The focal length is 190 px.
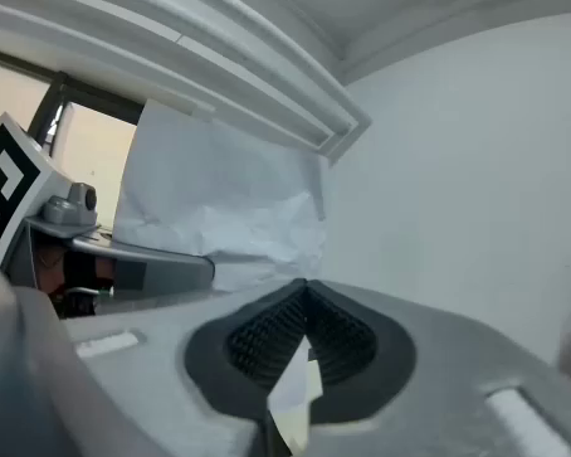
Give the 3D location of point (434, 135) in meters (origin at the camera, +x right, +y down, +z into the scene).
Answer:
(0.868, -0.503, 0.822)

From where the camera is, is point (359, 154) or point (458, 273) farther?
point (359, 154)

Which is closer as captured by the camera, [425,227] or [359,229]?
[425,227]

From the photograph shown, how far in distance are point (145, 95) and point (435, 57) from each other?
1.808 m

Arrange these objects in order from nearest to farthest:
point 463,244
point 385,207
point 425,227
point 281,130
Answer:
point 463,244 → point 425,227 → point 385,207 → point 281,130

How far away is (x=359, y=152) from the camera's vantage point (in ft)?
3.912

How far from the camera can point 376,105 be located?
1.090m

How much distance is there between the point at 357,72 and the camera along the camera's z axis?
1202mm

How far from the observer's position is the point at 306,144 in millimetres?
1428

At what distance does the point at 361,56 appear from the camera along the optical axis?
1.144 metres

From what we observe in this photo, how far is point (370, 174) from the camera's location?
112.5 centimetres

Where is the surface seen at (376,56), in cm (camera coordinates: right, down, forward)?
(76.2, -140.9, 106.6)

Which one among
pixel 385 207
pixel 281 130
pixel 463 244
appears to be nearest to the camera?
pixel 463 244

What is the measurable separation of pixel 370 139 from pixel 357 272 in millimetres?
897

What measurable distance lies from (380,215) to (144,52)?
150.1cm

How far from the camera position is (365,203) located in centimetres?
114.4

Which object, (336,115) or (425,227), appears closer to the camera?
(425,227)

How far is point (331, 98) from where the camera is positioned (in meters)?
1.073

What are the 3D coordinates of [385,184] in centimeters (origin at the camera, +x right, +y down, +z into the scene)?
(61.4, -25.3, 105.0)

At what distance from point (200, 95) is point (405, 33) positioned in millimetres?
1656

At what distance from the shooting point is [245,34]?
0.597 metres

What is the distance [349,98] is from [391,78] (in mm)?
484

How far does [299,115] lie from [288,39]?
569 millimetres
